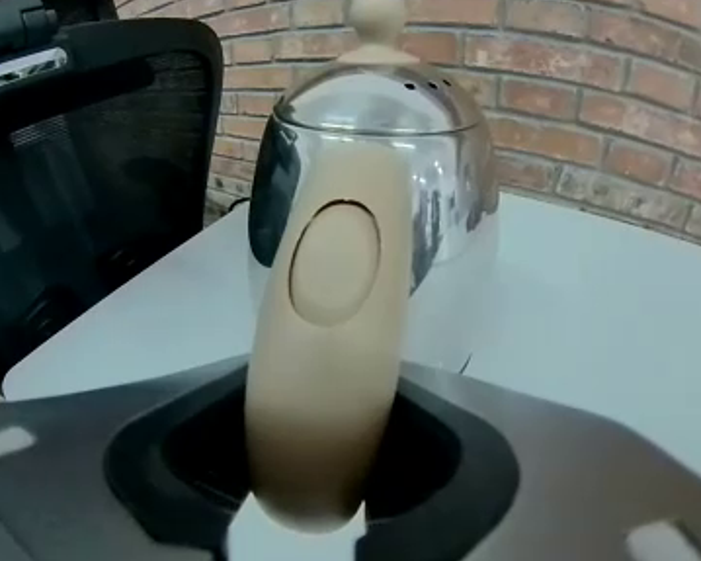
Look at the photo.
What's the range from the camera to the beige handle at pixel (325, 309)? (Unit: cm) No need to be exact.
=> Roughly 9 centimetres.
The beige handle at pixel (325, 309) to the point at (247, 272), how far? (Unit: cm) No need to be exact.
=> Roughly 25 centimetres.
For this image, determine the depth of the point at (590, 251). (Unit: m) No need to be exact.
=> Roughly 0.33 metres.
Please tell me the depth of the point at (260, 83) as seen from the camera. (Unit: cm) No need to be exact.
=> Roughly 50 centimetres.
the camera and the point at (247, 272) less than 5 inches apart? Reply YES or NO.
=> NO.
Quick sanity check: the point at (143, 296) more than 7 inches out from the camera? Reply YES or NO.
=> YES.
